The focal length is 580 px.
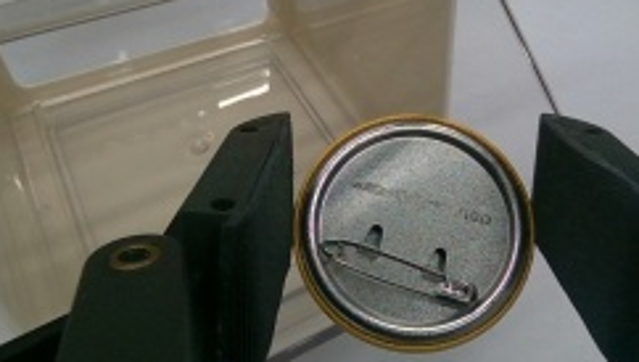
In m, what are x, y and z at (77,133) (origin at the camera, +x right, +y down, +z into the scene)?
(-0.094, -0.019, 0.235)

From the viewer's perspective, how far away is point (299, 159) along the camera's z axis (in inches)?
8.97

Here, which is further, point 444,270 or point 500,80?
point 500,80

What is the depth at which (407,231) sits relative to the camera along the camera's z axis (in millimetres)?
103

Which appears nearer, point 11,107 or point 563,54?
point 11,107

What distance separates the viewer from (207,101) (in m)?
0.246

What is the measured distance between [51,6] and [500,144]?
0.185 meters

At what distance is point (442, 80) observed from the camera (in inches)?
6.85

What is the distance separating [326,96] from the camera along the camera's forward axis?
24.7 cm

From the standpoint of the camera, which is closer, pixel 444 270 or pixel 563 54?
pixel 444 270

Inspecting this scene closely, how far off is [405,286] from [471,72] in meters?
0.178

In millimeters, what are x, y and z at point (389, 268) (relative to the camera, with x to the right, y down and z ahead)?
(13, 15, 102)

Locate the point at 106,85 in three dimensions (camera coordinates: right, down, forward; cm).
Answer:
(-8.9, -4.0, 24.9)

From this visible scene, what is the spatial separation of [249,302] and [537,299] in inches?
5.77

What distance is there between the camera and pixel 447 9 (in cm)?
15.8

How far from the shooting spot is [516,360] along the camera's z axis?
0.182 meters

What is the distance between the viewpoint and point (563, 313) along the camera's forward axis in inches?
7.53

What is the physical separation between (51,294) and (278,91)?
4.54 inches

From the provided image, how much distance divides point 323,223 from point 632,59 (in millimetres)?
234

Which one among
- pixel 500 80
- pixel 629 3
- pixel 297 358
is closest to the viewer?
pixel 297 358

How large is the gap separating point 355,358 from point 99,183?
0.114 meters

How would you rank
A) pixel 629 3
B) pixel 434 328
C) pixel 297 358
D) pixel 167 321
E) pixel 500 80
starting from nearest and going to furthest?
pixel 167 321
pixel 434 328
pixel 297 358
pixel 500 80
pixel 629 3

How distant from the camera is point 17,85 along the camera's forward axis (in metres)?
0.240
